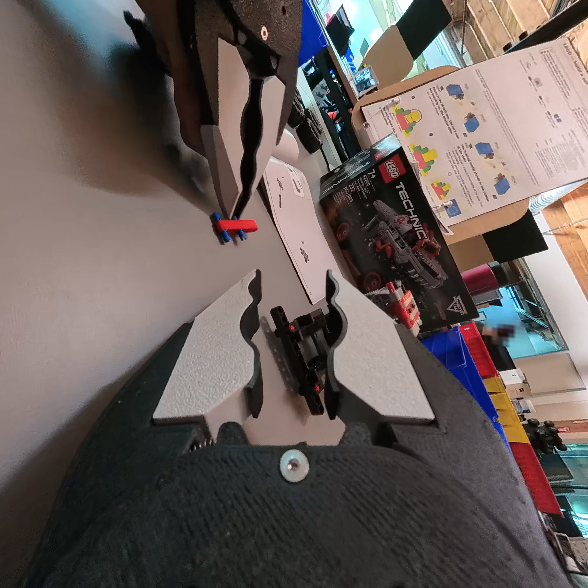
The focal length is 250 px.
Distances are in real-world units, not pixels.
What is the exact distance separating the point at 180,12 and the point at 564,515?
22.056ft

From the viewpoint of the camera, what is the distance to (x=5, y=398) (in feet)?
0.261

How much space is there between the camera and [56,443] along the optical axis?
8.5 cm

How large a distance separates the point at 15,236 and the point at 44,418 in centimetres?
7.0

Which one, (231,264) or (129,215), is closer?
(129,215)

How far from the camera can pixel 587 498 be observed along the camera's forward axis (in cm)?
431.3

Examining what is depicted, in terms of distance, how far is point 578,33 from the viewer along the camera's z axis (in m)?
3.441

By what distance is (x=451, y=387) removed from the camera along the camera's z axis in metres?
0.070

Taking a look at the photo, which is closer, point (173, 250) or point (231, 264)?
point (173, 250)

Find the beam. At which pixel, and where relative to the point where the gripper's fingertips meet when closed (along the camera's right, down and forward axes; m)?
(237, 225), offset (-0.045, -0.040, 0.043)

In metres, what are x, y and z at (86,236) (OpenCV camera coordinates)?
(-0.097, -0.027, 0.116)

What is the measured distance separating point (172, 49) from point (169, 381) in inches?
6.99

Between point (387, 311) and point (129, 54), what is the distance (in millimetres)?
278

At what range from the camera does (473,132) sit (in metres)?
0.465

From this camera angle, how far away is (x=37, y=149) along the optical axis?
113 millimetres

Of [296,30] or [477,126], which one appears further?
[477,126]

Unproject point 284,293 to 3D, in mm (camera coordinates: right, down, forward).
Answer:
(-9, 0, 233)

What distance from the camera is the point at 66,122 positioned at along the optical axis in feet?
0.418
